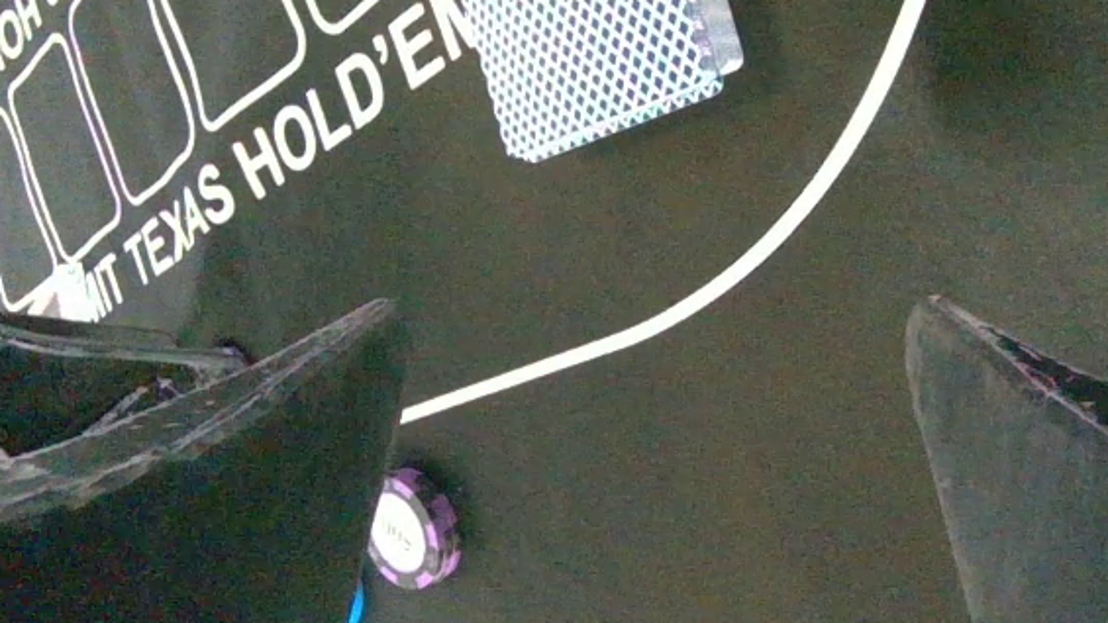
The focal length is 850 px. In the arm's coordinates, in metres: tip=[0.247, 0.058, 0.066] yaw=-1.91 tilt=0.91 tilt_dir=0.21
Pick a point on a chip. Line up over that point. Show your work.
Chip: pixel (410, 537)
Where the gripper would land: (800, 258)
Gap right in the image ≈ -0.133 m
Gap up in the image ≈ -0.105 m
Image right, in the arm's axes = (cos(yaw), sin(yaw)) = (cos(-1.91), sin(-1.91)) = (-0.333, -0.943)
Image up, in the arm's axes = (-sin(yaw), cos(yaw)) = (0.943, -0.333)
Move = gap right · image right + gap up · image up = -0.133 · (-0.333, -0.943) + (-0.105) · (0.943, -0.333) = (-0.055, 0.160) m
New position = tip + move = (0.247, 0.058) + (-0.055, 0.160) = (0.192, 0.218) m
Length of the move = √((-0.055)² + 0.160²) = 0.169 m
Lined up already (within 0.02 m)? 0.169 ≥ 0.02, so no
